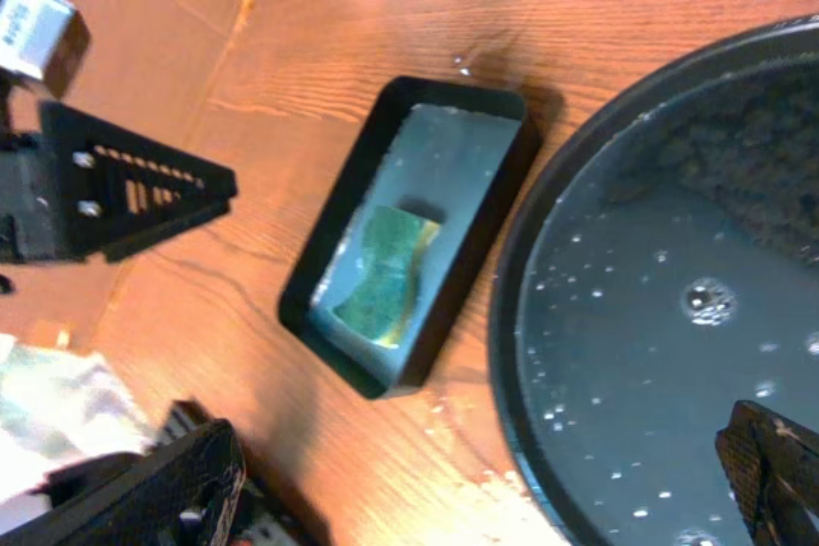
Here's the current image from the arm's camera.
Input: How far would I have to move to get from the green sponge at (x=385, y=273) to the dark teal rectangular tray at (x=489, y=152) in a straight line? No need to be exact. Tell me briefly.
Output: Best guess: 14 cm.
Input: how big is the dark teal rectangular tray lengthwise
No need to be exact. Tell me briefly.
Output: around 28 cm
